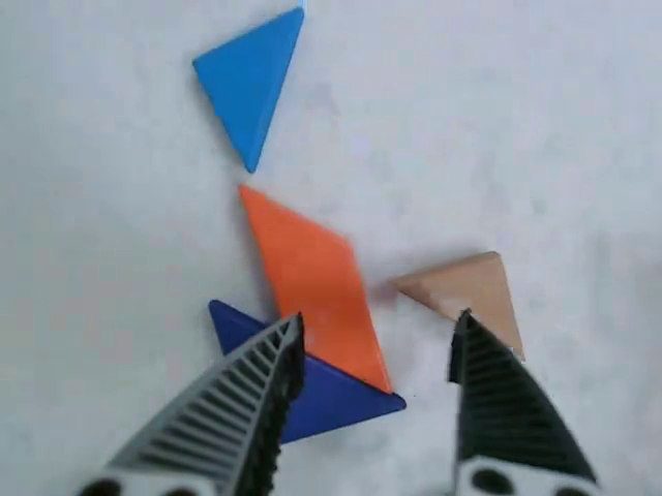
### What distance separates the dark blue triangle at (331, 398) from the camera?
14 cm

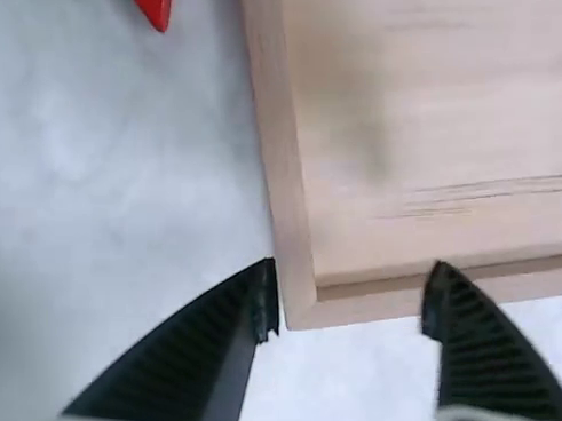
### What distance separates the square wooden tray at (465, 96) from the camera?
14 cm

